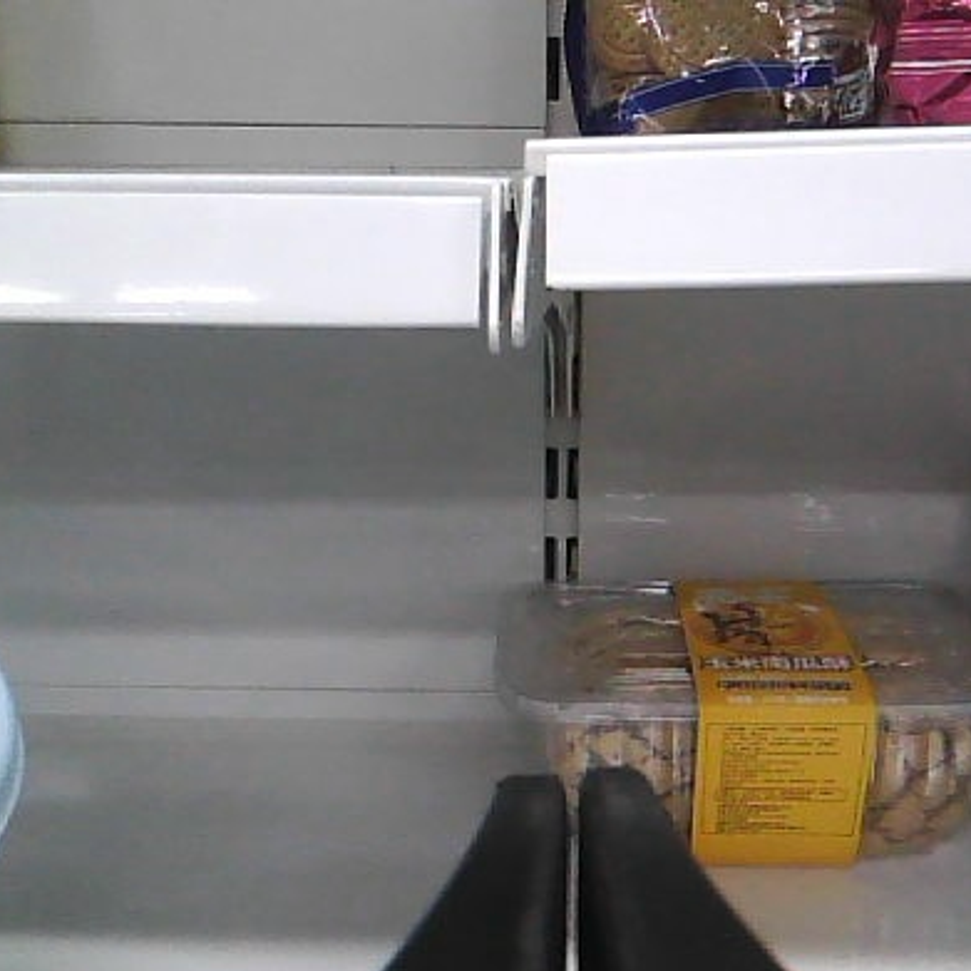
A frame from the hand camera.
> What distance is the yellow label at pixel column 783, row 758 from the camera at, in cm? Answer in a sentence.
In this image, the depth of the yellow label at pixel column 783, row 758 is roughly 51.3 centimetres.
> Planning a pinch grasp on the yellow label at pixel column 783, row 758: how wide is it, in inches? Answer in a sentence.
The yellow label at pixel column 783, row 758 is roughly 2.8 inches across.
